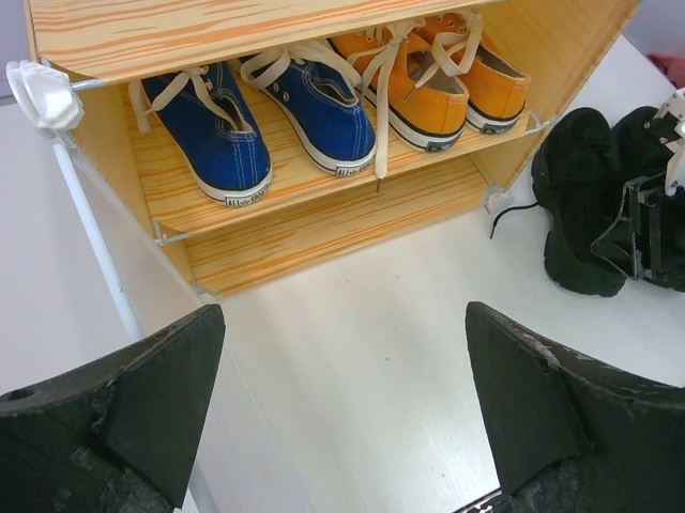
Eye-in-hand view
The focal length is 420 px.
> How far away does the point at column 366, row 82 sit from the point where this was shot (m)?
About 0.408 metres.
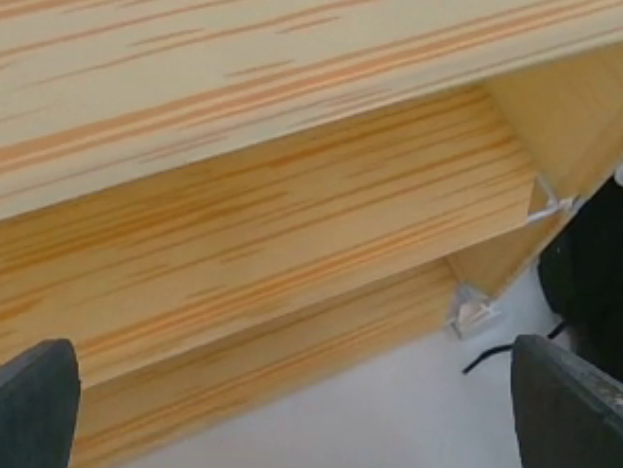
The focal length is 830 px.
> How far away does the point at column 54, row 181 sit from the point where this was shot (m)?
About 0.213 metres.
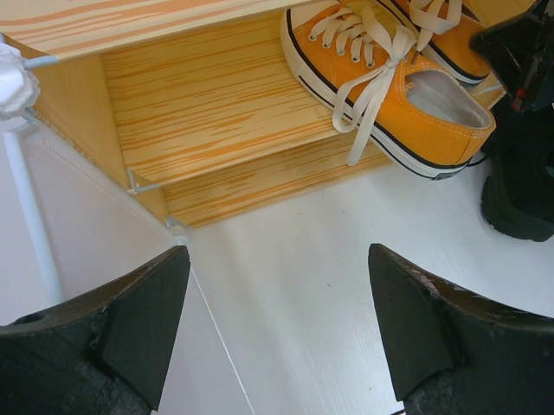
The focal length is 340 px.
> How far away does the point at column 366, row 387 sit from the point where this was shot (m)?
About 0.403 metres.
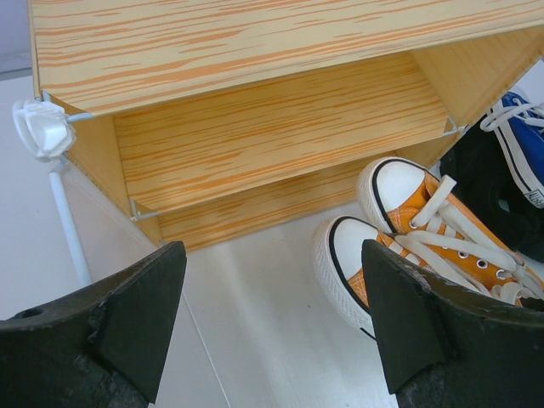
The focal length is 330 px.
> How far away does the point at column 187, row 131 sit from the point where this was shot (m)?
About 0.386 metres.
